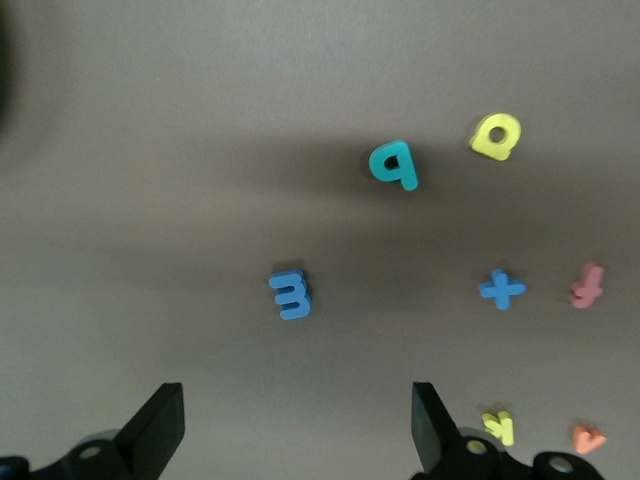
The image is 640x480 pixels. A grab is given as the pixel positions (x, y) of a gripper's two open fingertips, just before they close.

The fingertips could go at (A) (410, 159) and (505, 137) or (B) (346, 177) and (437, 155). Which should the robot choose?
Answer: B

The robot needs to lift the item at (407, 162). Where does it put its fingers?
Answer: [[355, 178], [428, 156]]

